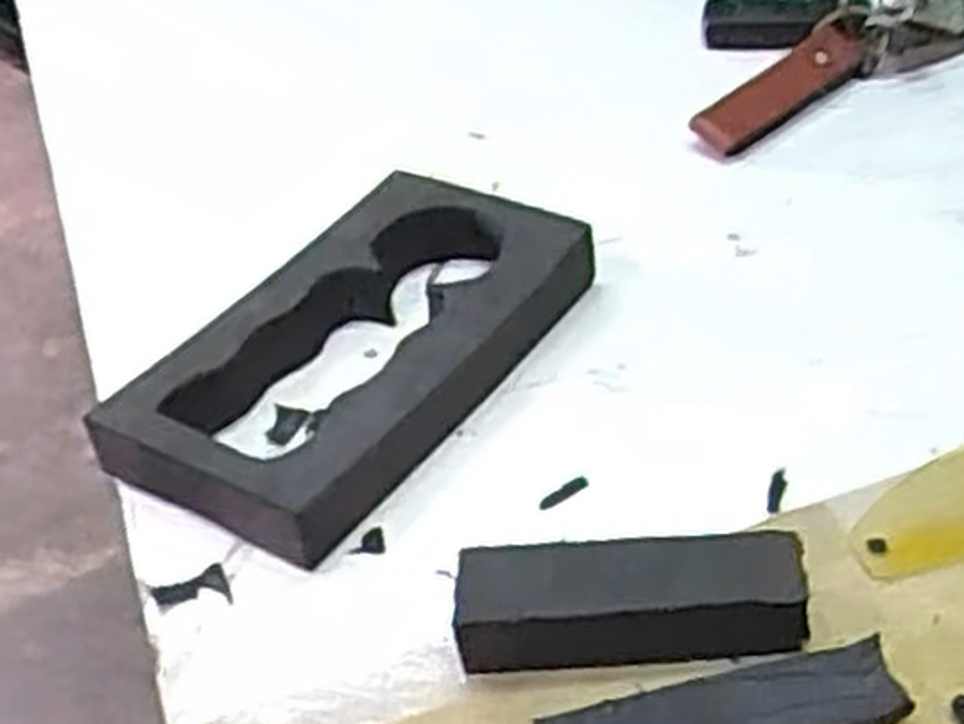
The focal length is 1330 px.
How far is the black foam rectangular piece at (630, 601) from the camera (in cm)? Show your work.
Endpoints: (453, 614), (809, 592)
Physical span ≈ 8.6 cm
Apparent span = sqrt((809 - 453)^2 + (614 - 592)^2) = 357 px
Depth = focal length * physical span / apparent span = 1330 * 8.6 / 357 = 32.0 cm
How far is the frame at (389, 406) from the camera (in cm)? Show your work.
Endpoints: (186, 510), (502, 197)
Physical span ≈ 13.3 cm
Apparent span = sqrt((502 - 186)^2 + (510 - 197)^2) = 445 px
Depth = focal length * physical span / apparent span = 1330 * 13.3 / 445 = 39.8 cm
